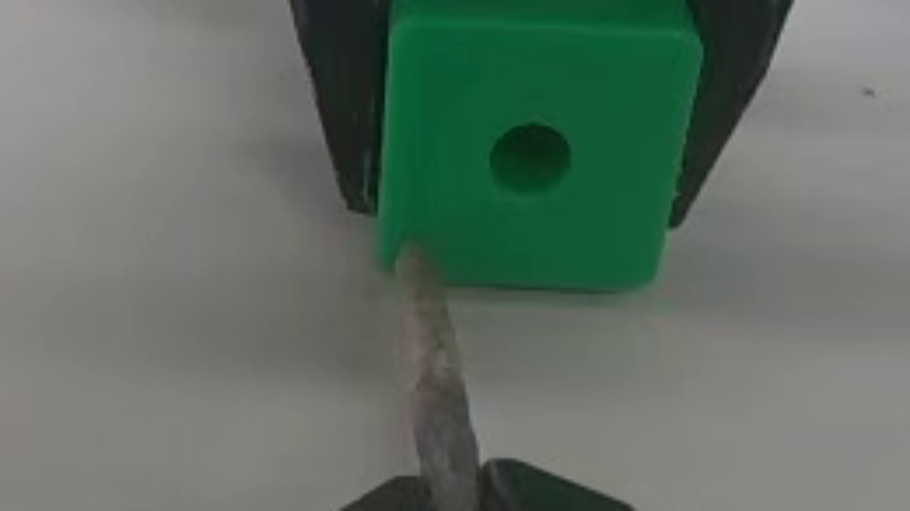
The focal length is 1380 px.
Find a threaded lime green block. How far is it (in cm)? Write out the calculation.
Position in the image: (540, 26)
Edge pixels: (386, 90), (686, 112)
Size in pixels = √((686 − 386)² + (112 − 90)²) = 301 px
Physical size ≈ 2.7 cm
Distance = focal length × physical size ÷ size in pixels = 1380 × 2.7 ÷ 301 = 12.4 cm
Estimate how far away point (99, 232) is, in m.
0.145
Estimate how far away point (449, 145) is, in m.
0.127
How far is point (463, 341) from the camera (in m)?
0.133
